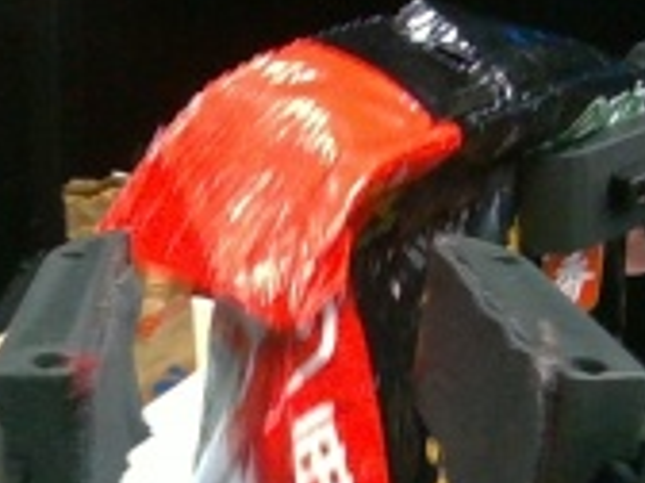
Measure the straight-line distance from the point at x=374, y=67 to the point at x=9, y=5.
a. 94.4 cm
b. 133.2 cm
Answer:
b.
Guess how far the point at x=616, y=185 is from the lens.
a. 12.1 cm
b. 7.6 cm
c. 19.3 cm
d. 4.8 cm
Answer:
c.
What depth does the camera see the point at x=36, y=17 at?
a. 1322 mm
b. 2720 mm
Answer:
a.
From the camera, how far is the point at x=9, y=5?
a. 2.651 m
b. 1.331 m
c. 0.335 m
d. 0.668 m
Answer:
b.
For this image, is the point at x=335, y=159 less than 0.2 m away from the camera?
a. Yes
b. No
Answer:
a.
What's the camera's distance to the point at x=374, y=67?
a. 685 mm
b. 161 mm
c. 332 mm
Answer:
b.
